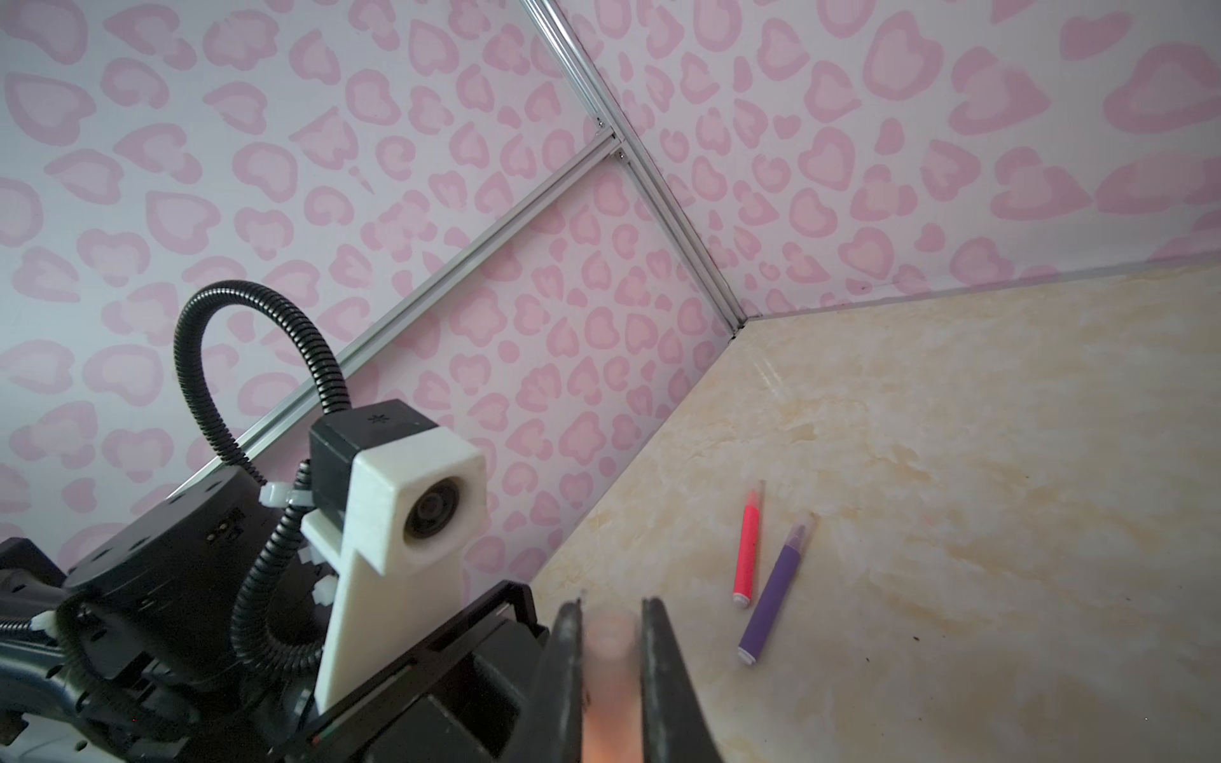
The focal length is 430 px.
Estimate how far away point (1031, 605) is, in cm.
25.9
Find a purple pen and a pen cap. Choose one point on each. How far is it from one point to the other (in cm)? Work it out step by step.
Purple pen: at (752, 642), depth ≈ 34.1 cm
Pen cap: at (799, 536), depth ≈ 38.8 cm
Difference across the image ≈ 8.6 cm
Depth difference = 38.8 − 34.1 = 4.7 cm
Straight-line distance = √(difference across the image² + depth difference²) = √(8.6² + 4.7²) = 9.8 cm
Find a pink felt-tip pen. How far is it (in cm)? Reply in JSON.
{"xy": [748, 547], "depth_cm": 41.2}
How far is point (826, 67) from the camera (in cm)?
47.6
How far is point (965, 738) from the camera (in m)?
0.237
